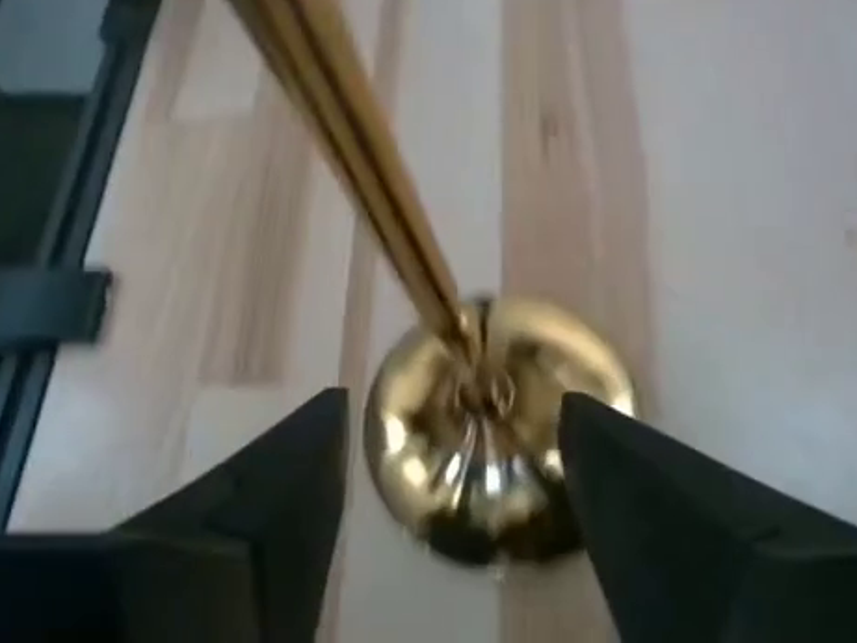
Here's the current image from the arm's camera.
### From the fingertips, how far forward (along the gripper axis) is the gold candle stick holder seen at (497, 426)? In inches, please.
0.5 inches

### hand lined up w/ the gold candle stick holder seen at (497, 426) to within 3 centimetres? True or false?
true

